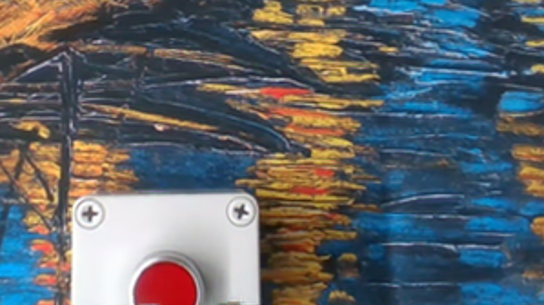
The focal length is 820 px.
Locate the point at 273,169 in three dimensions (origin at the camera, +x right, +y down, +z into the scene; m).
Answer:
(0.001, 0.008, 0.382)

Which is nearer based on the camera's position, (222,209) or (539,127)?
(222,209)

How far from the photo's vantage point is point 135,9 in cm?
37.5

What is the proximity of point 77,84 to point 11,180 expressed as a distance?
0.174 ft

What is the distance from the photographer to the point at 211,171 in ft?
1.241

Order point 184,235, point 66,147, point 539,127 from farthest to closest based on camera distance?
1. point 539,127
2. point 66,147
3. point 184,235

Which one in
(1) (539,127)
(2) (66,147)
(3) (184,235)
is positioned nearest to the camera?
(3) (184,235)

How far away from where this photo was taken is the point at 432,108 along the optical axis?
39.0cm

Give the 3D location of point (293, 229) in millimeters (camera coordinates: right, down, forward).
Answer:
(10, 35, 383)

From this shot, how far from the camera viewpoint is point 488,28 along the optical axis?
0.393 m

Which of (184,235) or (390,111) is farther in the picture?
(390,111)

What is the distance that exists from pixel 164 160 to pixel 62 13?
8.3cm

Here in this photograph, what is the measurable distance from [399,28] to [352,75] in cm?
3.2

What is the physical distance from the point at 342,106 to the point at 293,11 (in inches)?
1.96

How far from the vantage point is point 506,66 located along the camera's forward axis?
0.394m

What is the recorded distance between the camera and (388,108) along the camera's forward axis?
0.388 metres

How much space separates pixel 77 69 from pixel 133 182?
0.191 ft

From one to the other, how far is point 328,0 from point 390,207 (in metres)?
0.100

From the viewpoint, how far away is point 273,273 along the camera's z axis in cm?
38.2

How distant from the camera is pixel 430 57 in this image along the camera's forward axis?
0.390 meters

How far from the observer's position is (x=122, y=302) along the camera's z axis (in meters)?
0.298

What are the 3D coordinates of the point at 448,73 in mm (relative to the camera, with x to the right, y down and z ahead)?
(82, -37, 391)

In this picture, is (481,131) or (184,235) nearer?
(184,235)
